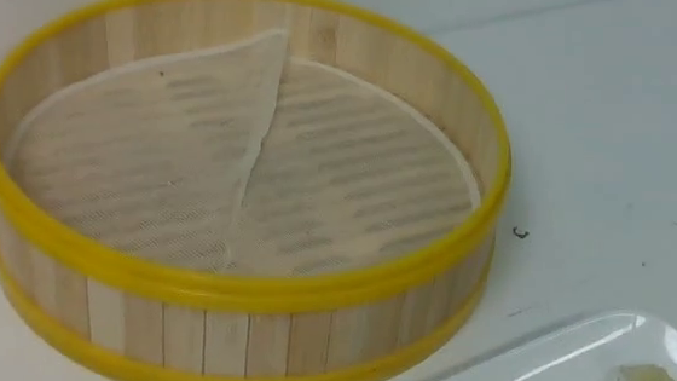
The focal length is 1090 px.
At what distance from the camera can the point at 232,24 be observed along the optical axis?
2.115 ft

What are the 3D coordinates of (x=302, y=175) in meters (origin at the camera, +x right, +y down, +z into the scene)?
(-0.018, -0.007, 0.563)

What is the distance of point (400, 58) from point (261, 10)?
86 millimetres

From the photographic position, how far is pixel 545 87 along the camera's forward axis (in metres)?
0.757

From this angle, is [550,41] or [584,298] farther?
[550,41]

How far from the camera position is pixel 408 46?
0.617m

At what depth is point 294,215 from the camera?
0.531 meters

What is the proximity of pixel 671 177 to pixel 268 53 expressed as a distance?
0.267 m

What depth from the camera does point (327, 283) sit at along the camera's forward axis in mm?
450

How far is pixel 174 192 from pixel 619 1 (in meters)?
0.493

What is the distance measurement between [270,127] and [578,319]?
0.194 m

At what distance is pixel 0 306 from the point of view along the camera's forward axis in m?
0.518

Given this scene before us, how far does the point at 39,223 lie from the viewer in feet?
1.518

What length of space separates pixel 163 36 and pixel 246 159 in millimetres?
109

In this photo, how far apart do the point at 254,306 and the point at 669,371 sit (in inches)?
8.21

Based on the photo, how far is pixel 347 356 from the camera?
0.481 m

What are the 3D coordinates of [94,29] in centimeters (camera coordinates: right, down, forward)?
(-12.8, -8.5, 59.9)

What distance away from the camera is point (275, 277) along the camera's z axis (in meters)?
0.492

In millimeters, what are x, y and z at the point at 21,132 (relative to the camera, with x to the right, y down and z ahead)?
(-152, -28, 550)
